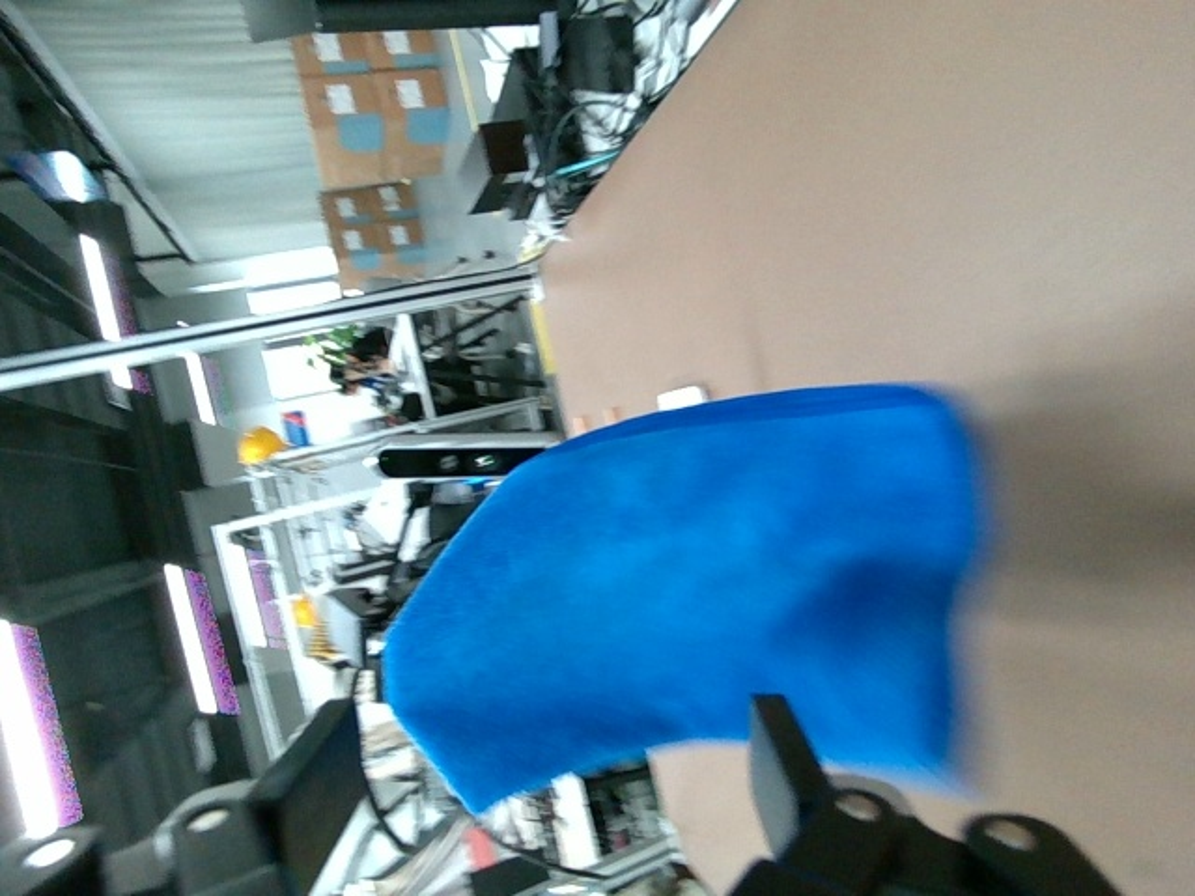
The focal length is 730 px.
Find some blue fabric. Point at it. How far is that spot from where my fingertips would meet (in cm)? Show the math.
Where the fingertips would meet: pixel (554, 714), depth ≈ 16.4 cm
Blue fabric: pixel (691, 560), depth ≈ 23.2 cm
Ahead = object depth − fingertip depth = 23.2 − 16.4 = 6.8 cm
Right of the fingertips ≈ 4.0 cm
Down from the fingertips ≈ -2.4 cm
Distance = √(ahead² + right² + down²) = √(6.8² + 4.0² + (-2.4)²) = 8.2 cm
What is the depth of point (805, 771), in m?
0.118
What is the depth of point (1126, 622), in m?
0.408
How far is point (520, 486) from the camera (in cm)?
24.3
